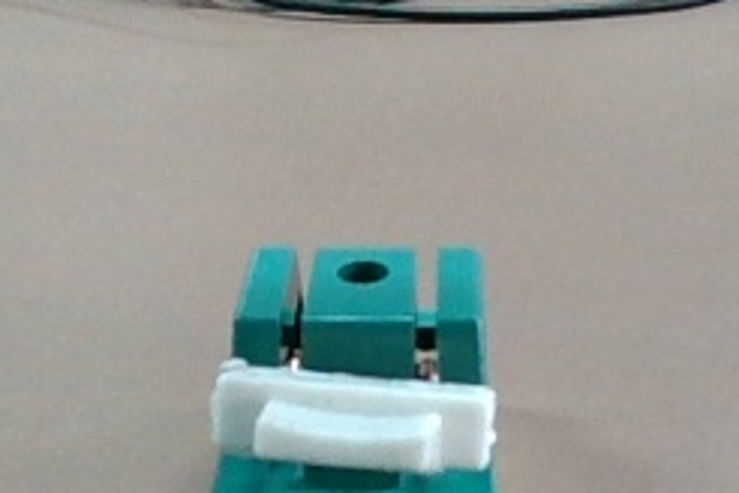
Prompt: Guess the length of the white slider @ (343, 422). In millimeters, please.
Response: approx. 38 mm

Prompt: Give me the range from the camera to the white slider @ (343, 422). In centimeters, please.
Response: approx. 15.4 cm

